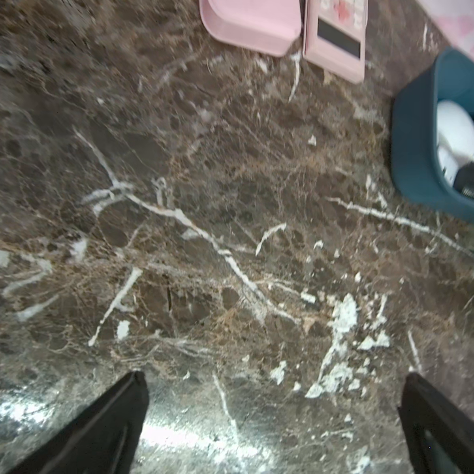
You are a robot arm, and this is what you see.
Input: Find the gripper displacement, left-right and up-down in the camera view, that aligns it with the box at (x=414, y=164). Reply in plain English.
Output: Move 157 mm right and 22 mm up to align with the box at (x=414, y=164).
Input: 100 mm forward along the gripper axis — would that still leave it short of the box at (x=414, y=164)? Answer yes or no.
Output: yes
